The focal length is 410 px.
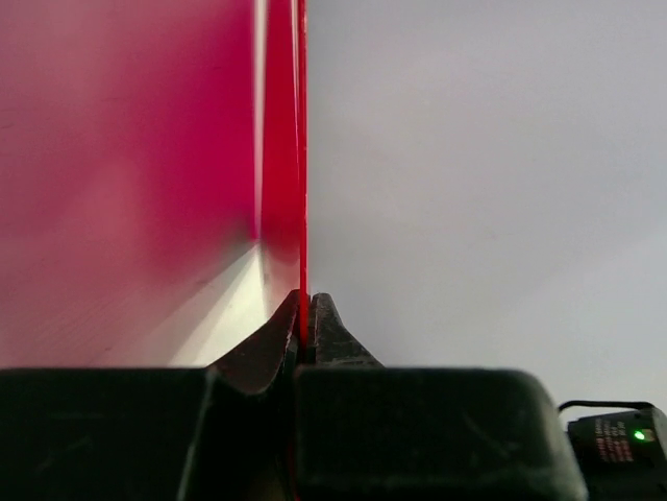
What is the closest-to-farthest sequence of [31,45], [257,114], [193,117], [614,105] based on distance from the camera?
[31,45] < [193,117] < [257,114] < [614,105]

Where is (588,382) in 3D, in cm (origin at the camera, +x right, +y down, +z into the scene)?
(41.0, 20.0, 63.2)

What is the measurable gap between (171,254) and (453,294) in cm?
45.7

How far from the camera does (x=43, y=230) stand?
180mm

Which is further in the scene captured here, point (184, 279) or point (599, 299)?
point (599, 299)

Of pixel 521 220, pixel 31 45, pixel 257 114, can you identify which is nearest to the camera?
pixel 31 45

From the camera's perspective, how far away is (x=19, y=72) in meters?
0.157

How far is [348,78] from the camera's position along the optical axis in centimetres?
51.6

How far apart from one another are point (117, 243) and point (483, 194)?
46.1 centimetres

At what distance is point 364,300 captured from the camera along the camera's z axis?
66.7 centimetres

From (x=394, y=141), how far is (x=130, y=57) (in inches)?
15.08

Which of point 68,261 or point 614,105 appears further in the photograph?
point 614,105

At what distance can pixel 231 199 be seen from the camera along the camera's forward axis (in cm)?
36.3

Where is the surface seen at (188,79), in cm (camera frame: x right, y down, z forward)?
(-8.9, -11.4, 26.5)

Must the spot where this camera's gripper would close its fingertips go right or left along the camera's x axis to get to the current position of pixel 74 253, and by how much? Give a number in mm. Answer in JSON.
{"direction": "left", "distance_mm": 119}

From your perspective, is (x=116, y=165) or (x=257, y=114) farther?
(x=257, y=114)

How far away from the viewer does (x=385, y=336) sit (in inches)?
27.20

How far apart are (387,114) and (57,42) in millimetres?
415

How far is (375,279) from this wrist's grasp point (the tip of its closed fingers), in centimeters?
50.1

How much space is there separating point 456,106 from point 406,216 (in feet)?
0.519

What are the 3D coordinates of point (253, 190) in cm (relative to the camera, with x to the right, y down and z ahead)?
(-7.2, -6.4, 40.9)

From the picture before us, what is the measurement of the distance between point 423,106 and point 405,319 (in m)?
0.328

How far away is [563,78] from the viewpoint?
465mm

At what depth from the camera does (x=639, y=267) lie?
53.7cm

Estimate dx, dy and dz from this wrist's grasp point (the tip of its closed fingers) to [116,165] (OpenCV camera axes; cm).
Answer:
(-10.6, -6.4, 6.7)

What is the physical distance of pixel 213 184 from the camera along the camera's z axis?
12.78 inches

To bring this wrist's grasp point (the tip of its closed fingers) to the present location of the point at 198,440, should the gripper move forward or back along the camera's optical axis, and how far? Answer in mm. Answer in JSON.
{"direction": "back", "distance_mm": 115}
